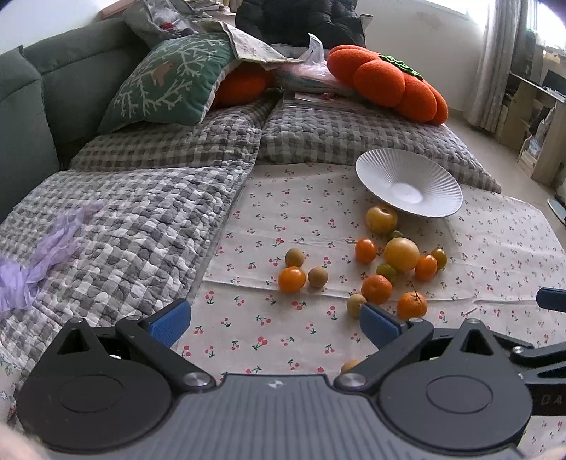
If you measured straight from the surface at (324, 332) to the green embroidered pillow at (170, 80) with a ruler, what would you get? I need it in metres. Return JSON. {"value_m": 0.570}
i need the depth for the surface at (324, 332)
I need it in metres. Return JSON. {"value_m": 0.287}
Which is nearer to us in this shot, the green embroidered pillow at (170, 80) or the surface at (236, 286)? Return JSON. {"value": "surface at (236, 286)"}
Please compute the straight-line distance between the surface at (462, 134) and the surface at (136, 191). I need it in metres. Return JSON. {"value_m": 2.316}
